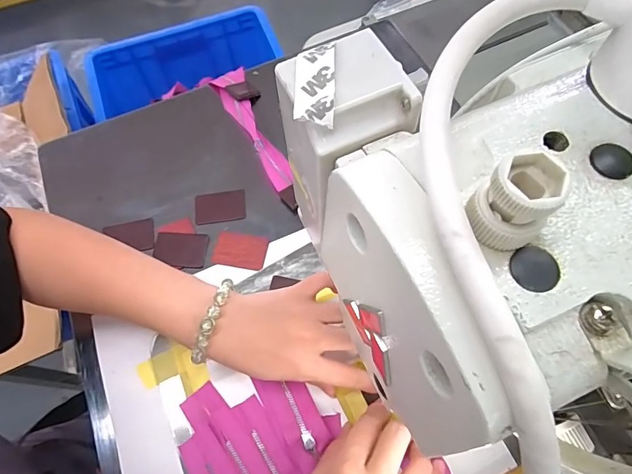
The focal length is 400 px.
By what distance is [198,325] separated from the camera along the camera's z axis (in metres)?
0.30

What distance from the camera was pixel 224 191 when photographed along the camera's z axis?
0.43 m

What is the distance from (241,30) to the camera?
2.757 feet

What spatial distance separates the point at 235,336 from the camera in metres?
0.31

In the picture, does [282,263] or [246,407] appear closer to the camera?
[246,407]

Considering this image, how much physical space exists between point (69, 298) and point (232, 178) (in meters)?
0.19

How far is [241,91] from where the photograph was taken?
479 mm

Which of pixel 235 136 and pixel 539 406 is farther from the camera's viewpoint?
pixel 235 136

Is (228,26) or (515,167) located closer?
(515,167)

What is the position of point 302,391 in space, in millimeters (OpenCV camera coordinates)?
(-12, 128, 334)

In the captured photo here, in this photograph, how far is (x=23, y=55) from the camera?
767 mm

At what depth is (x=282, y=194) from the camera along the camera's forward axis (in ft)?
1.39

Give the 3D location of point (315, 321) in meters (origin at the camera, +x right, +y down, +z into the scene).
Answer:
(0.000, 0.066, 0.315)

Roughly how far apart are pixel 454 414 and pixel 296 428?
0.782 ft

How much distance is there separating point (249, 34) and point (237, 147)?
51.9 cm

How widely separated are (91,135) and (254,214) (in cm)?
22.6

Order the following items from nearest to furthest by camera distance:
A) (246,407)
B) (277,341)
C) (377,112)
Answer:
(377,112)
(277,341)
(246,407)

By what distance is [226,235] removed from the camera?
406mm

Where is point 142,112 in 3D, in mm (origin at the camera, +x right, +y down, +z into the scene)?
(-206, -148, 480)

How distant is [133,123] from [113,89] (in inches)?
19.63

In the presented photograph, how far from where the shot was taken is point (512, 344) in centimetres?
9.4

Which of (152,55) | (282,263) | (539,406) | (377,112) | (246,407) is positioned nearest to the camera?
(539,406)

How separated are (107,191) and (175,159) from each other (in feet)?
0.26
